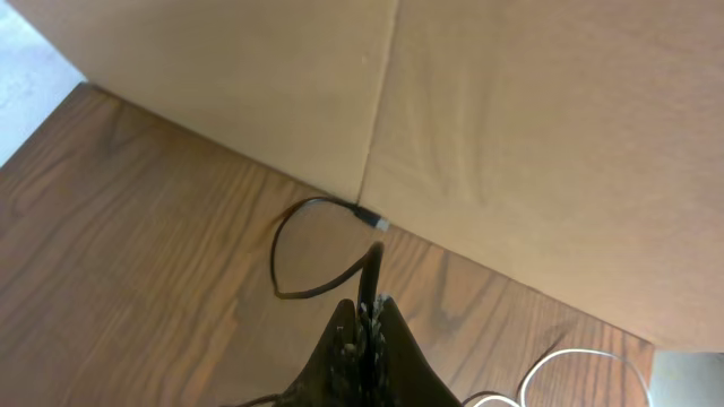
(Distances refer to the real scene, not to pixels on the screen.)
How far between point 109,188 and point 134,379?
223mm

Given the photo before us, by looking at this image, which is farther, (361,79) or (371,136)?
(371,136)

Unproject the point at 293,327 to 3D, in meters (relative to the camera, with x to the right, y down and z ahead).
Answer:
(-0.072, 0.139, 0.405)

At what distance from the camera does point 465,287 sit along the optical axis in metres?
0.43

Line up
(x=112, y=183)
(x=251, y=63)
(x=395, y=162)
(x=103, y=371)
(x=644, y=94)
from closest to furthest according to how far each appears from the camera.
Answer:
(x=644, y=94), (x=251, y=63), (x=395, y=162), (x=103, y=371), (x=112, y=183)

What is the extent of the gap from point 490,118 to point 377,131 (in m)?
0.09

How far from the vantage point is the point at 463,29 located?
17.1cm

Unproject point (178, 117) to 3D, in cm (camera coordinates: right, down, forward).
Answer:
(-22.6, -10.6, 45.8)

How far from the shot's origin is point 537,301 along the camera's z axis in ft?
1.43

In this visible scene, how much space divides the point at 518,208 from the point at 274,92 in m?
0.22

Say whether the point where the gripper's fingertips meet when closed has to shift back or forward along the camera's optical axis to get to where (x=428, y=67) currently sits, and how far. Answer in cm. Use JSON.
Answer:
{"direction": "forward", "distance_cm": 10.7}

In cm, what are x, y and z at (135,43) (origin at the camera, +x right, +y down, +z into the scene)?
(-20.5, -14.5, 33.4)

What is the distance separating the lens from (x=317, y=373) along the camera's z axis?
0.06 metres

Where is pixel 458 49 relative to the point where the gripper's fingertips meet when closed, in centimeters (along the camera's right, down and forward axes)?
(5.0, -11.1, 8.7)

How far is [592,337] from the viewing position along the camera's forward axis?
426 millimetres

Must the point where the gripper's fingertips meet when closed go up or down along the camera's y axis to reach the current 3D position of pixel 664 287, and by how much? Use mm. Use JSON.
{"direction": "down", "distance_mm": 36}

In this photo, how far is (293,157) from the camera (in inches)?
16.04

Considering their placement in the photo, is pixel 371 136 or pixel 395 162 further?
pixel 395 162

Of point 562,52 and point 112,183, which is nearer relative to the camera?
point 562,52

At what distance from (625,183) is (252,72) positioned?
0.27 meters

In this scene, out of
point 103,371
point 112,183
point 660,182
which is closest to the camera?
point 660,182

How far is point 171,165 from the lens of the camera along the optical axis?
18.09 inches

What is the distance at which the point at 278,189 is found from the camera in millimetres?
459

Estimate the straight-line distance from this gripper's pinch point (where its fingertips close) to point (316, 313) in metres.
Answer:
0.33

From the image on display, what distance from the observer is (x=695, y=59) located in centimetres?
13.8

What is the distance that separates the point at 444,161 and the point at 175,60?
0.25m

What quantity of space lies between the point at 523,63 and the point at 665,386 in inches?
22.58
